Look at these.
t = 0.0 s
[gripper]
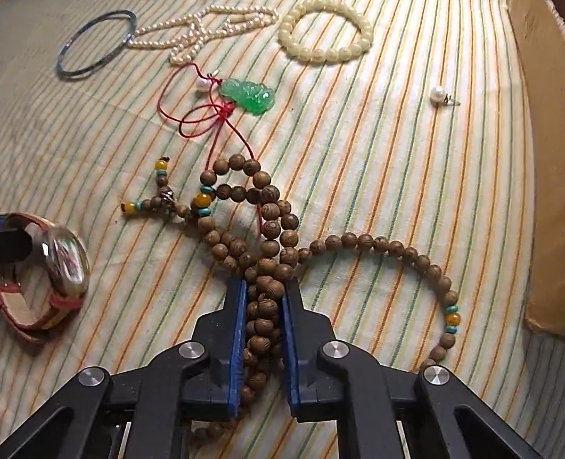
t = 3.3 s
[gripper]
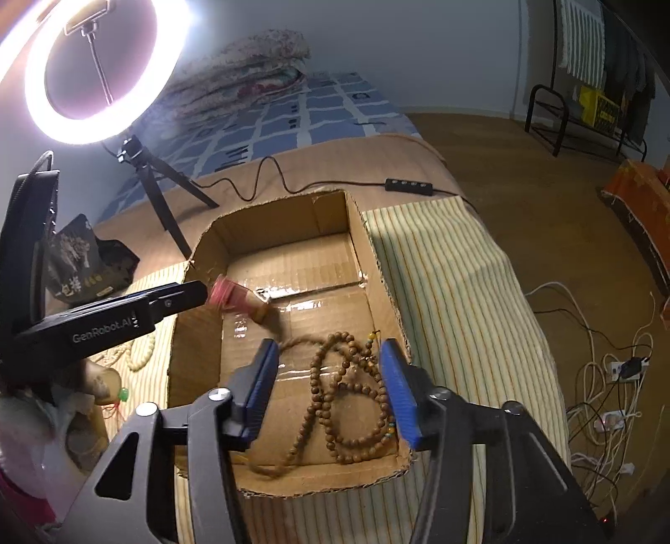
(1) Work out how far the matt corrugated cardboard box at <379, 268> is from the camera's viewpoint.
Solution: It's 0.196 meters away.
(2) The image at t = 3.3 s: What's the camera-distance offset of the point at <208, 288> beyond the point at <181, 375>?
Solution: 0.077 meters, approximately.
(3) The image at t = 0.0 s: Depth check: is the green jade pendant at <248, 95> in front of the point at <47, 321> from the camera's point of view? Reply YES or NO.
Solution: NO
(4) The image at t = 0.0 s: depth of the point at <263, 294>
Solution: Its depth is about 0.116 meters.
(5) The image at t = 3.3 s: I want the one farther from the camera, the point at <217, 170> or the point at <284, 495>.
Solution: The point at <217, 170> is more distant.
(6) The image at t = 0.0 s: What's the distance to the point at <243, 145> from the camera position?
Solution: 0.148 meters.
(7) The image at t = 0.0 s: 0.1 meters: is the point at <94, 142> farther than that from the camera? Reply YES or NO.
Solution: YES
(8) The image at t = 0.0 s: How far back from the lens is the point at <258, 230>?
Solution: I'd estimate 0.136 meters.
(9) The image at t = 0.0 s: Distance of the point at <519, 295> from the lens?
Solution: It's about 0.120 meters away.
